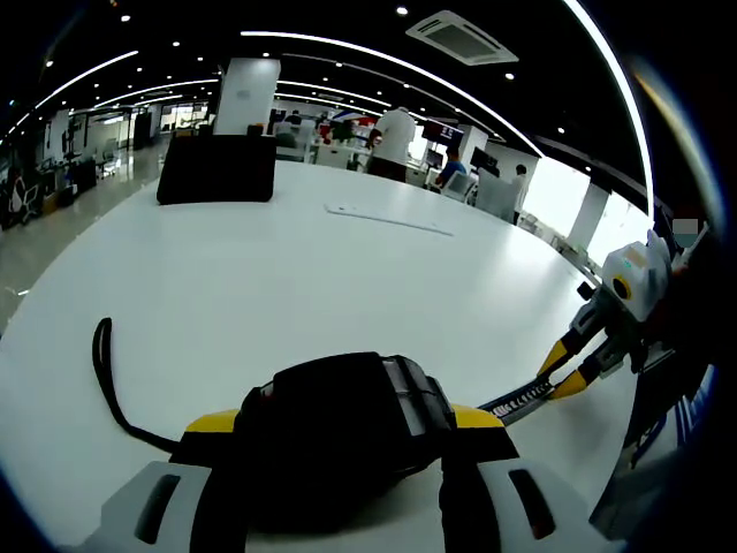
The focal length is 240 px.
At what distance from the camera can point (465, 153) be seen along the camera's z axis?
523.1 cm

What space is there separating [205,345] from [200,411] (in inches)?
2.08

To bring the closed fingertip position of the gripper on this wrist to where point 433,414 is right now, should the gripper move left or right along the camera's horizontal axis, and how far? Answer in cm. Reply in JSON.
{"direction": "right", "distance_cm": 2.2}

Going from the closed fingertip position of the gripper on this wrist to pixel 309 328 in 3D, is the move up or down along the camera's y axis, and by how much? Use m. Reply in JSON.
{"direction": "up", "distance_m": 0.028}

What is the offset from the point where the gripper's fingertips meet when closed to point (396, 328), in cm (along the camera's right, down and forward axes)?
(3.3, -2.4, 9.8)

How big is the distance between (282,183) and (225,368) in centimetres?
46.6

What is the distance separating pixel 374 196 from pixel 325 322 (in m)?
0.458

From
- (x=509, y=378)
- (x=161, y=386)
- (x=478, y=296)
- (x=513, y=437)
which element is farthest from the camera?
(x=478, y=296)

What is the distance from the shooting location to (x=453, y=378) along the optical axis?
18.2 cm

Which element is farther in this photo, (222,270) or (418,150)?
(418,150)

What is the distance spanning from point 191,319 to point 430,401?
0.591ft

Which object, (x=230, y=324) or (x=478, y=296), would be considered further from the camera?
(x=478, y=296)

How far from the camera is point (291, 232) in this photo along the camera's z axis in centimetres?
31.4

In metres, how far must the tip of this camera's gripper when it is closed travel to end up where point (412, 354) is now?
0.090

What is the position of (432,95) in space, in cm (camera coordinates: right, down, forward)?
(175.5, -442.6, 402.2)

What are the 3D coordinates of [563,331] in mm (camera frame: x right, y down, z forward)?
(350, 69, 294)

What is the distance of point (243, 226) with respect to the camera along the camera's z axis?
0.976 feet

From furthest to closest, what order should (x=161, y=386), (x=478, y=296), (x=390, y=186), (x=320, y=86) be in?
1. (x=320, y=86)
2. (x=390, y=186)
3. (x=478, y=296)
4. (x=161, y=386)

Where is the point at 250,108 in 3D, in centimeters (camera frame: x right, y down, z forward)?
(-192.1, -332.6, 326.3)

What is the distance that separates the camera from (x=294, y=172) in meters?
0.616

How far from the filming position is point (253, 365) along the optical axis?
151 millimetres

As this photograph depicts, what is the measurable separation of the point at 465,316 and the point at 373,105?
7.022 meters

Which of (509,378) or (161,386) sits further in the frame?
(509,378)

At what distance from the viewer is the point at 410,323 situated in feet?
0.738

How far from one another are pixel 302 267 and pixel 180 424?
19.1 centimetres

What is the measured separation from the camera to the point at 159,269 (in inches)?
7.62

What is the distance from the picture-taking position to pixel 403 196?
65.9cm
